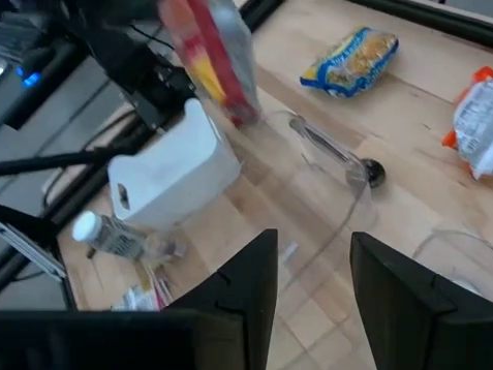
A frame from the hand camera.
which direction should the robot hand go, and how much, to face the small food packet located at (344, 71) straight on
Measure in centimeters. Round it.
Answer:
Right by 7 cm, then up by 4 cm.
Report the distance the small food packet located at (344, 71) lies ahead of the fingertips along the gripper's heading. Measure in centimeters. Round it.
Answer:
42 cm.
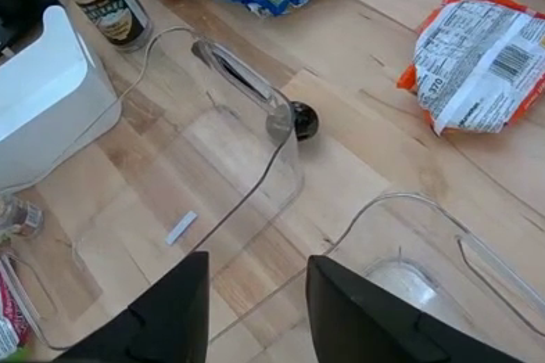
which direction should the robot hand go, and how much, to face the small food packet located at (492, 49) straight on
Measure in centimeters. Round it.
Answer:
Right by 21 cm, then up by 4 cm.
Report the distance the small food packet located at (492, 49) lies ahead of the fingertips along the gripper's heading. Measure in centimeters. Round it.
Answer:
28 cm.
